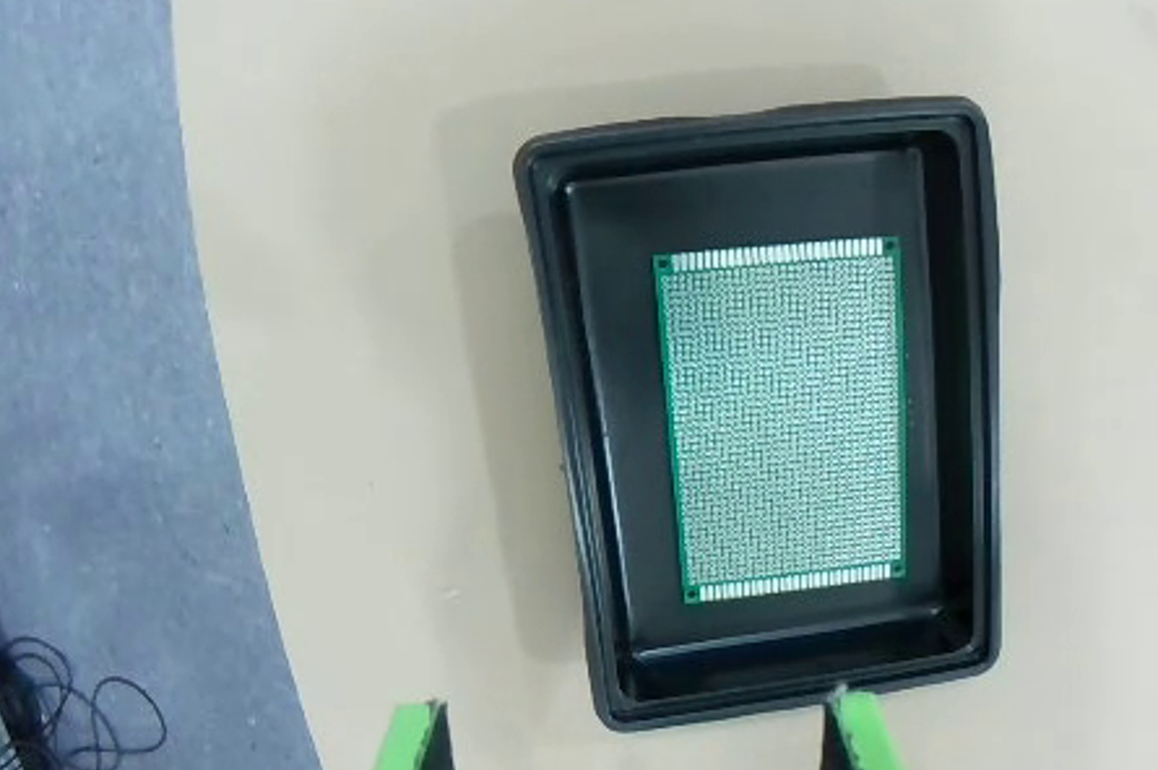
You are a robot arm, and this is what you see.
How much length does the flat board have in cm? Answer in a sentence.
In real life, the flat board is about 11.7 centimeters long.
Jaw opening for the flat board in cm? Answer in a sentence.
A grasp on the flat board requires a jaw opening of about 7.8 centimeters.
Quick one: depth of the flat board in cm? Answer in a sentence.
The camera's distance to the flat board comes out to 30.3 centimeters.
